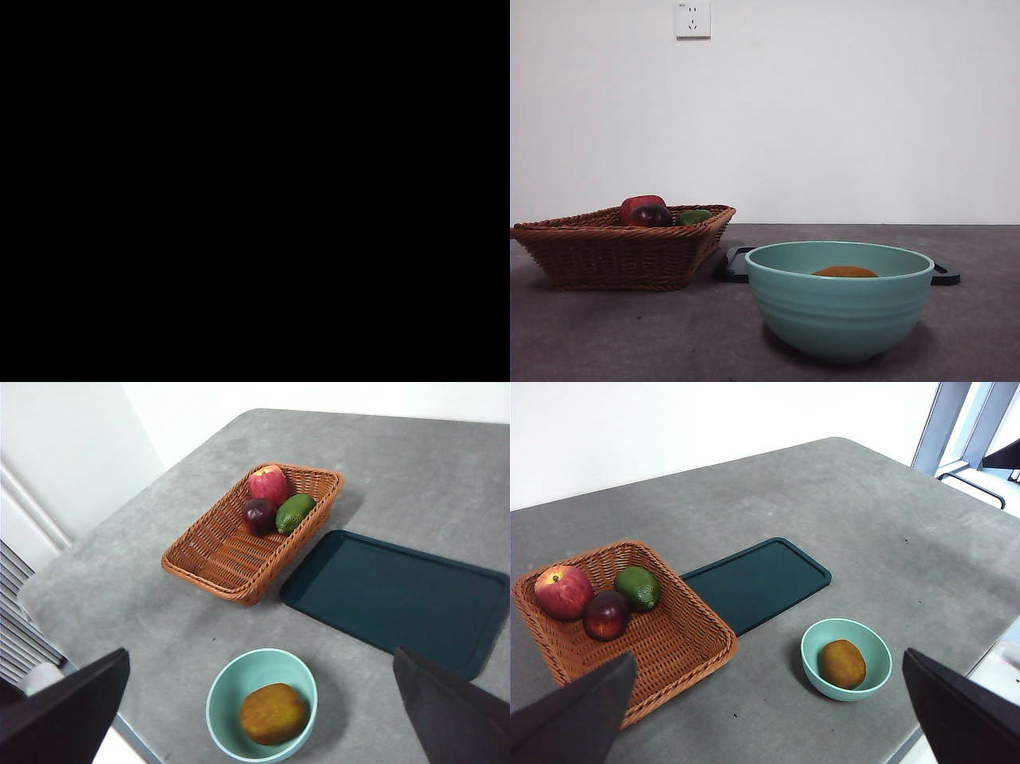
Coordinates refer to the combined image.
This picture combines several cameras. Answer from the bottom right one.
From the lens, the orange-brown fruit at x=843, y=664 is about 477 mm away.
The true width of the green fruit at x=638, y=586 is 50 mm.
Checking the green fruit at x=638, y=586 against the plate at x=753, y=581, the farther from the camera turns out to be the plate.
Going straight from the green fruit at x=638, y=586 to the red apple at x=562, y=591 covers 95 mm.
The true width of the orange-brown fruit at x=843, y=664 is 60 mm.
